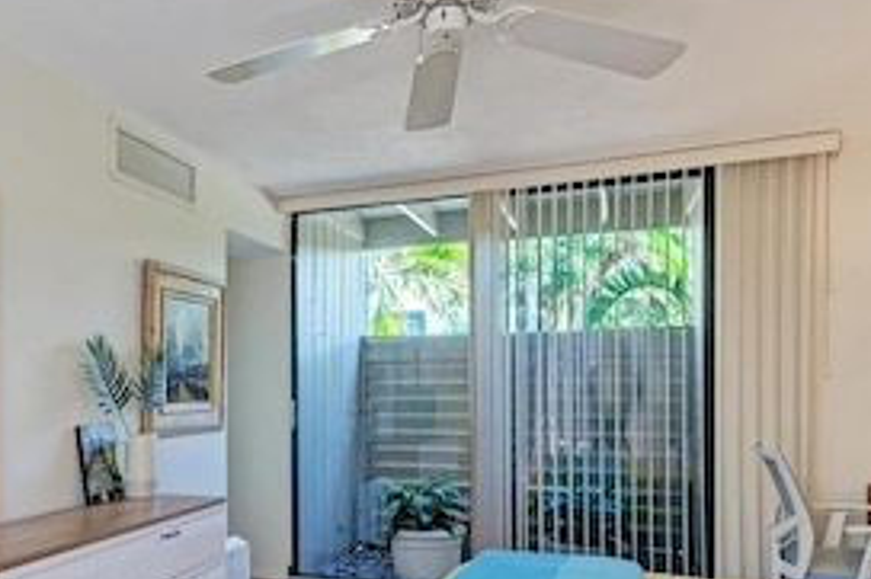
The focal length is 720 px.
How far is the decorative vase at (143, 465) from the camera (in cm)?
307.0
